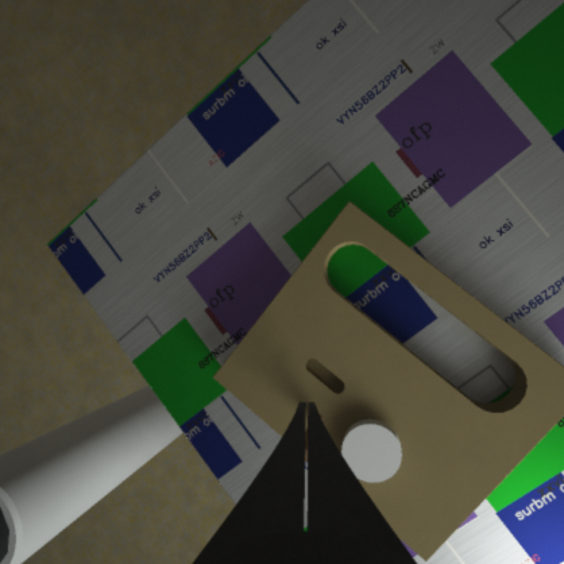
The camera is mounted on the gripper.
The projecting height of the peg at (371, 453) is 0.8 cm.
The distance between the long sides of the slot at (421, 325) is 3.7 cm.
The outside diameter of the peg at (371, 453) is 3.8 cm.
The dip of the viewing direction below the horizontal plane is 76°.
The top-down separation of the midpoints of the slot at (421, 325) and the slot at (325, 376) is 7.1 cm.
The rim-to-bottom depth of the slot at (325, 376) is 0.8 cm.
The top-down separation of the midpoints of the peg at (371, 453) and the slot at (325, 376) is 5.6 cm.
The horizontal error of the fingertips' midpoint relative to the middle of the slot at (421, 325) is 6.6 cm.
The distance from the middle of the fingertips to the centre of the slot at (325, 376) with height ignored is 0.8 cm.
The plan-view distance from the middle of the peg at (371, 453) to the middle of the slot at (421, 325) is 8.7 cm.
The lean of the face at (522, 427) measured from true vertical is 90°.
